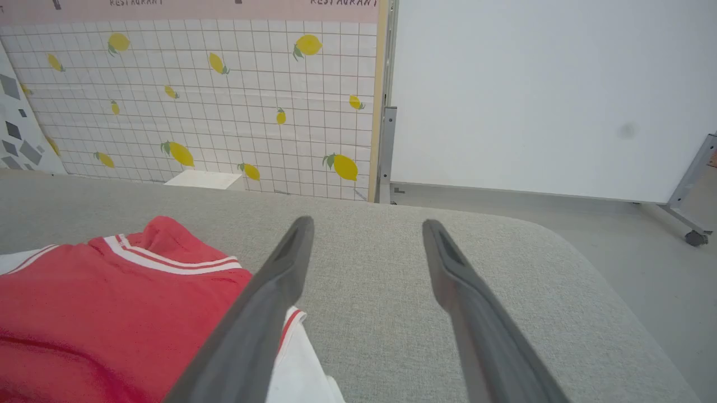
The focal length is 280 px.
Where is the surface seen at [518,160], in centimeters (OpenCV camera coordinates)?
(61.3, -14.9, 104.2)

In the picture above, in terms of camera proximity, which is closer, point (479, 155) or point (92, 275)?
point (92, 275)

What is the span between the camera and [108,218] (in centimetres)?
36.0

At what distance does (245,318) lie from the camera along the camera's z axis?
0.065m

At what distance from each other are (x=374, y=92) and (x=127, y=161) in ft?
3.222

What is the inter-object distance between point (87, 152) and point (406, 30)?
1.278m

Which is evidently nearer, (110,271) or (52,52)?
(110,271)

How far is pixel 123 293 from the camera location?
212mm

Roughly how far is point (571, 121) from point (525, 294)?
95.9 centimetres

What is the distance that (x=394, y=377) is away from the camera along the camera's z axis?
20.1cm

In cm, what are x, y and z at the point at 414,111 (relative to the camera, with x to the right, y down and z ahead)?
(20.9, -32.1, 100.0)

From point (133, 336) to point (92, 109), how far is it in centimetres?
117.9

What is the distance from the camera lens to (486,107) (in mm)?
960

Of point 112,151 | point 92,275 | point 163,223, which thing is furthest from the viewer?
point 112,151

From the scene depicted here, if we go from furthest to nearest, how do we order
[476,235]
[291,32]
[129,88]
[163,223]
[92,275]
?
[129,88]
[291,32]
[476,235]
[163,223]
[92,275]

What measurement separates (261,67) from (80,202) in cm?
59.0

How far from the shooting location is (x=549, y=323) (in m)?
0.247

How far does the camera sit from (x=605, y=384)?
0.200 m

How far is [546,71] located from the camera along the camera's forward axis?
34.58 inches

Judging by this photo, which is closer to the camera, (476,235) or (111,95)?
(476,235)

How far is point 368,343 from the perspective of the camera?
22.3 cm

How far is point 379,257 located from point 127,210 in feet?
1.166

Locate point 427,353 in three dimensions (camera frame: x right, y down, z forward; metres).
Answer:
(0.056, 0.122, 0.218)
